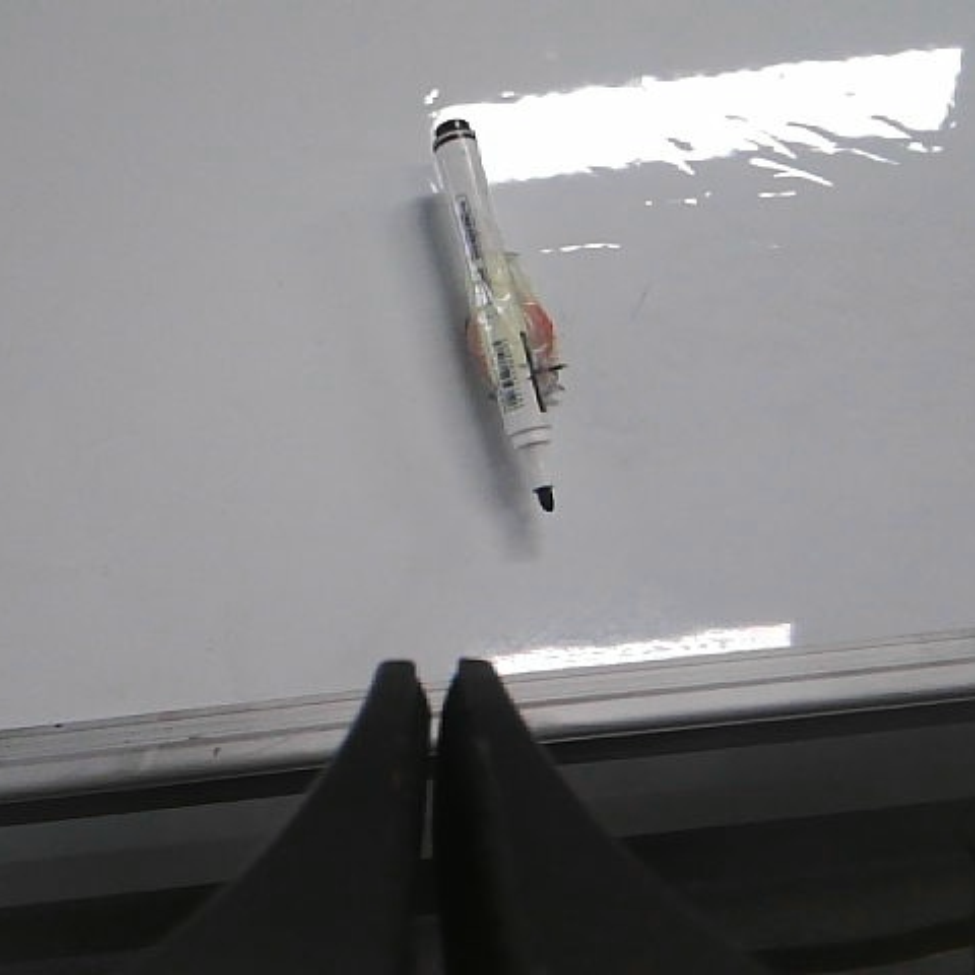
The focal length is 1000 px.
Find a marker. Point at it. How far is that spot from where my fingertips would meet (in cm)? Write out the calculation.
Where the fingertips would meet: pixel (430, 731), depth ≈ 11.6 cm
Marker: pixel (510, 334), depth ≈ 32.3 cm
Ahead = object depth - fingertip depth = 32.3 - 11.6 = 20.7 cm
Right of the fingertips ≈ 2.5 cm
Down from the fingertips ≈ -6.9 cm
Straight-line distance = √(ahead² + right² + down²) = √(20.7² + 2.5² + (-6.9)²) = 22.0 cm
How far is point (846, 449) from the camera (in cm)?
34.4
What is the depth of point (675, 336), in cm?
35.2
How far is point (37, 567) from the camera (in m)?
0.32
